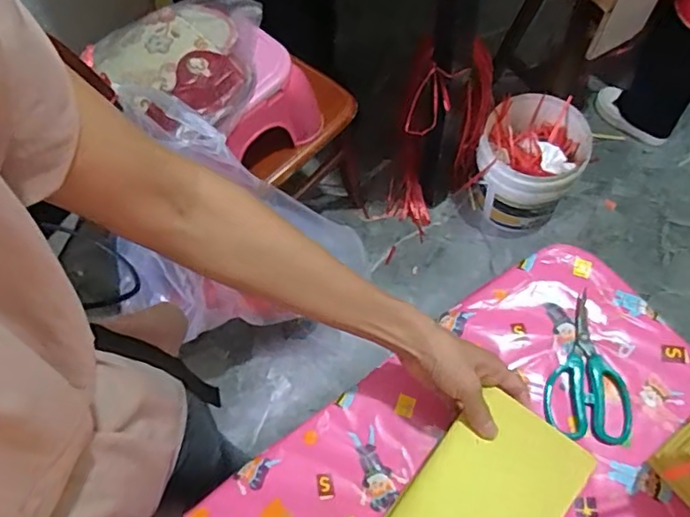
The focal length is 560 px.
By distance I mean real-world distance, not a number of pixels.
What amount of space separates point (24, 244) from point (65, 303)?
4.8 cm

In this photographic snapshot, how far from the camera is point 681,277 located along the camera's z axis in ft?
4.403

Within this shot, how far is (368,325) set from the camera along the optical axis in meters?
0.465

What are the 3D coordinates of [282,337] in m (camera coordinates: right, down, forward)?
(-0.151, 0.192, 1.371)

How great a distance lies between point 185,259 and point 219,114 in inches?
21.73

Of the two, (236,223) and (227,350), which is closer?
(236,223)

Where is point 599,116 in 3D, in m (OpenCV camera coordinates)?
(0.709, -0.398, 1.519)

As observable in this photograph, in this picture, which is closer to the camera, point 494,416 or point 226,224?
point 226,224

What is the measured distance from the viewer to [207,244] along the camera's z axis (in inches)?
15.60

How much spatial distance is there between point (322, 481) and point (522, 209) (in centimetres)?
95.2

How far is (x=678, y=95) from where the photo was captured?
4.979 ft

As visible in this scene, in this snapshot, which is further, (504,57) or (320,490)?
(504,57)

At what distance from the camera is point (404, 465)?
0.534 m

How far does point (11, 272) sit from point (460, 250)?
1.225 meters

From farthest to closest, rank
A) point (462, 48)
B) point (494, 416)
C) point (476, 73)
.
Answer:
point (462, 48), point (476, 73), point (494, 416)

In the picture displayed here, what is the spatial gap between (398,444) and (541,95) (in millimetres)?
995

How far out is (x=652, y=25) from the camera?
1.404 meters

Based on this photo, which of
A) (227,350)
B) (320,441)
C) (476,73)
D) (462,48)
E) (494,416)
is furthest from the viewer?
(462,48)

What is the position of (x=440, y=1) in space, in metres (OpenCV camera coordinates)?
(0.265, -0.715, 1.539)

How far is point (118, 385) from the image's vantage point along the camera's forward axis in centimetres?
43.0

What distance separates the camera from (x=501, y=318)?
58.2 cm

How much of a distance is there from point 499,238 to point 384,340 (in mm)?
1067

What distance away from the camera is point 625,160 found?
4.795 ft
